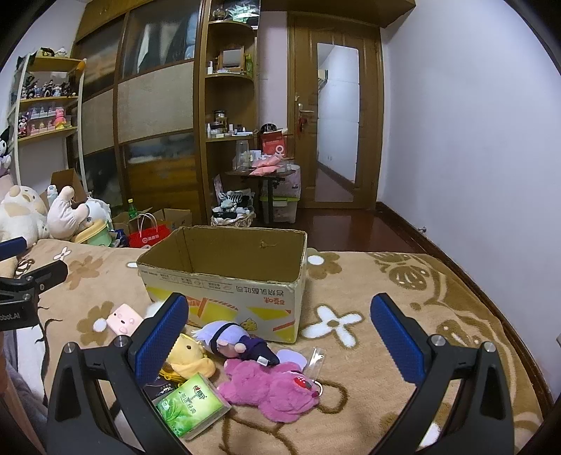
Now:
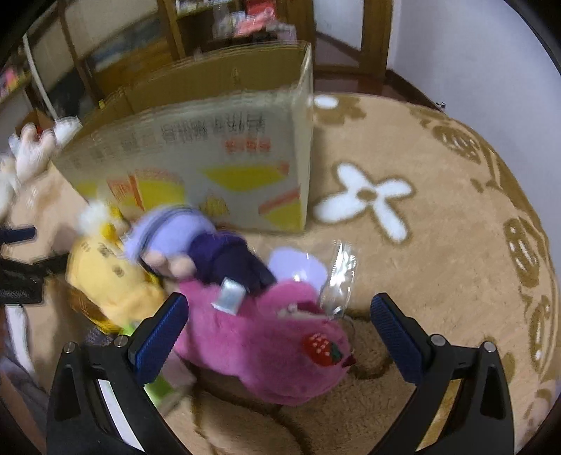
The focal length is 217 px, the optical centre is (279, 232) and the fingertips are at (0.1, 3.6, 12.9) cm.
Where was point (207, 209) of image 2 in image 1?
[244, 326]
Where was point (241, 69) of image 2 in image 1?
[266, 241]
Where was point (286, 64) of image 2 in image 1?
[293, 245]
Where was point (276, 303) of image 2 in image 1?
[281, 370]
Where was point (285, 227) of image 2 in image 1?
[285, 339]
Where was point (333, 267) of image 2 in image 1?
[310, 359]
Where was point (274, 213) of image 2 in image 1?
[280, 331]
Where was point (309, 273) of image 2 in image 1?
[297, 361]
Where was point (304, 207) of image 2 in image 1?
[296, 330]
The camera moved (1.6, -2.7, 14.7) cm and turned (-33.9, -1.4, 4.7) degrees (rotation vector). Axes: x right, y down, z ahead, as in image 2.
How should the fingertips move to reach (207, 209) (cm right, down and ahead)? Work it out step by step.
In image 1: (244, 326)
Lens distortion: small
With the camera's turn undone = (244, 326) rotated by (33.9, 1.4, -4.7) degrees = (254, 194)
Shift in x = 254 - 207 = 47 px
Pixels from centre = 254 - 279 = -25 px
Depth = (focal length * move right - pixels from centre * move ahead) / shift = (217 * 1.6 - (-25) * 14.7) / 47 = (347.2 - (-367.5)) / 47 = 714.7 / 47 = 15.2 cm
Right of the camera ≈ -5.3 cm
Down from the camera ≈ -1.7 cm
Offset = (right, down, depth) - fingertips = (-5.3, -1.7, 15.2) - (0.1, 3.6, 12.9) = (-5.4, -5.3, 2.3) cm
Would the fingertips close on that exact spot? no
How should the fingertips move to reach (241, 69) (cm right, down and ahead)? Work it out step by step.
In image 1: (266, 241)
Lens distortion: too large to triangulate
Depth by eye ≈ 17.2 cm
Right of the camera ≈ -3.8 cm
Down from the camera ≈ -16.5 cm
Offset = (right, down, depth) - fingertips = (-3.8, -16.5, 17.2) - (0.1, 3.6, 12.9) = (-3.9, -20.1, 4.3) cm
Would the fingertips close on that exact spot? no
